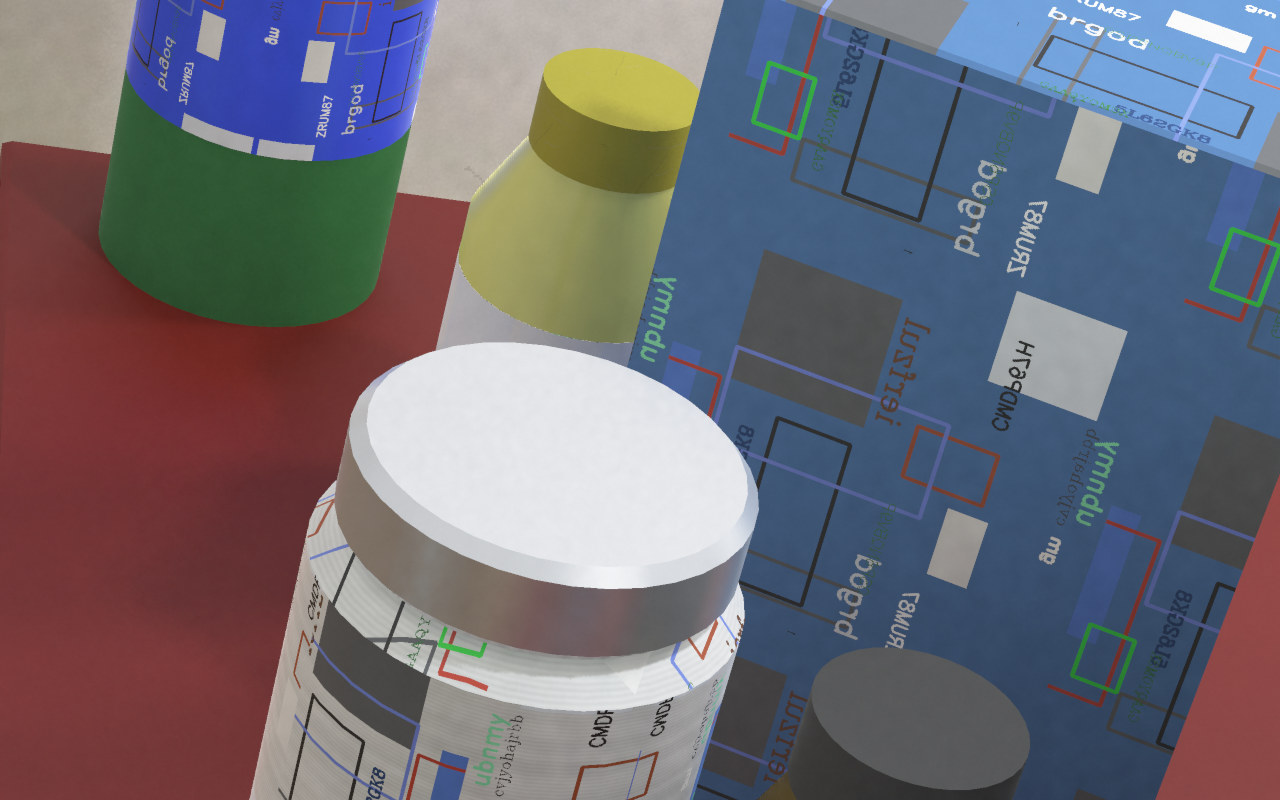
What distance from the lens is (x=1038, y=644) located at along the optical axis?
581mm

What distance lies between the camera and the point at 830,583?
58.9 cm

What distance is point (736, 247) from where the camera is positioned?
0.566 meters

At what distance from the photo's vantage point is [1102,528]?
56.8 cm

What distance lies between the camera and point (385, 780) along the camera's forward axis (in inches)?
19.10

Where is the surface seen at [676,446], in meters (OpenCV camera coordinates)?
(0.005, 0.006, 0.496)

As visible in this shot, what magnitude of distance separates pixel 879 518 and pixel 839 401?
0.069 feet

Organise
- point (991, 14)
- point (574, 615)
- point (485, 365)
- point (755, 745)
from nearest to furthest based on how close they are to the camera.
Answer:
point (574, 615), point (485, 365), point (991, 14), point (755, 745)

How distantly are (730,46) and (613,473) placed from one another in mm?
91

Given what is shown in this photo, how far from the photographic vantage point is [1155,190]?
54.0 centimetres

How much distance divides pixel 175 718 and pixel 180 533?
5.6 centimetres

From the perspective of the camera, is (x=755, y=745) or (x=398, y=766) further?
(x=755, y=745)

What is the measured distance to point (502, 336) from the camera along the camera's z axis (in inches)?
26.39

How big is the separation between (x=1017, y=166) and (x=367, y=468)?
4.79 inches

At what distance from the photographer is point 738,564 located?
485 millimetres

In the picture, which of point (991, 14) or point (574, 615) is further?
point (991, 14)

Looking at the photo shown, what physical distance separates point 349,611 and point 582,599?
33 mm

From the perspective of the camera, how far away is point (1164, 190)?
53.9cm

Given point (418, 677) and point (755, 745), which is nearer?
point (418, 677)

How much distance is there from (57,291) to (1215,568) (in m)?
0.283

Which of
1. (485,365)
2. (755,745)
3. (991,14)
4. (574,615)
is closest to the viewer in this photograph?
(574,615)

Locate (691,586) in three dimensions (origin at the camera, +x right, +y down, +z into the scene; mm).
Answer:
(7, 24, 476)

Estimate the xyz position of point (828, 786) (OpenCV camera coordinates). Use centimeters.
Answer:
(2.5, 5.1, 48.1)
